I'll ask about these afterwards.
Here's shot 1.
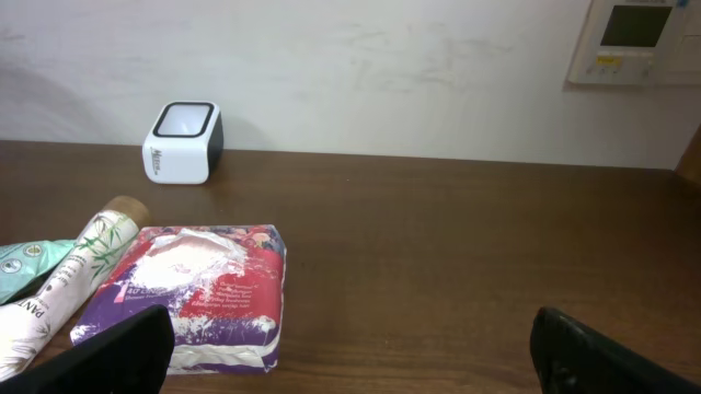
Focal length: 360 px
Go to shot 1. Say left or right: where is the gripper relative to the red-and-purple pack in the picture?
right

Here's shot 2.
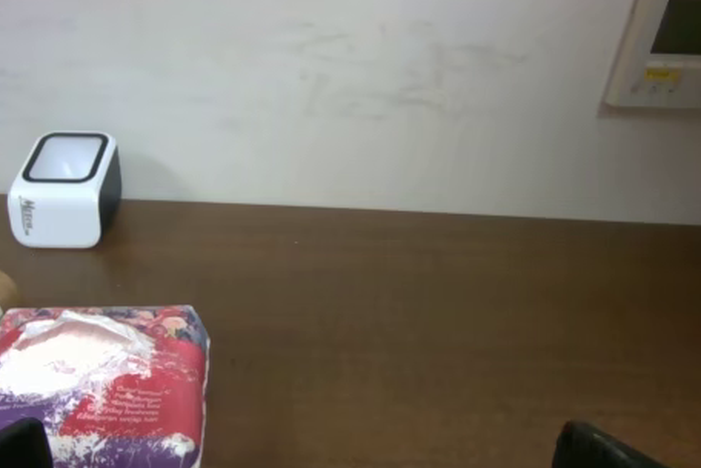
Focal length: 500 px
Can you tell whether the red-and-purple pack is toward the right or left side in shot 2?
left

